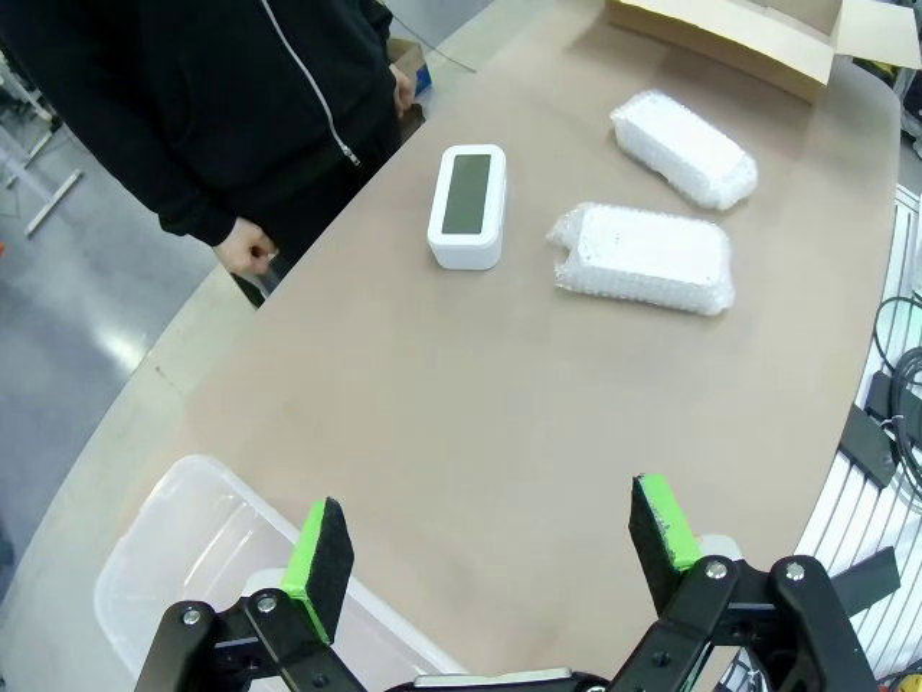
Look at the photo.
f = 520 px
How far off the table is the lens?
46.1 cm

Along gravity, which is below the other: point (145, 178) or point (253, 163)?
point (253, 163)

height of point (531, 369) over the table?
0.0 cm

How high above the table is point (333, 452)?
0.0 cm

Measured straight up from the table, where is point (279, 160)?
3.1 cm

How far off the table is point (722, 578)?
35.1 cm

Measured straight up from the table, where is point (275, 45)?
16.4 cm

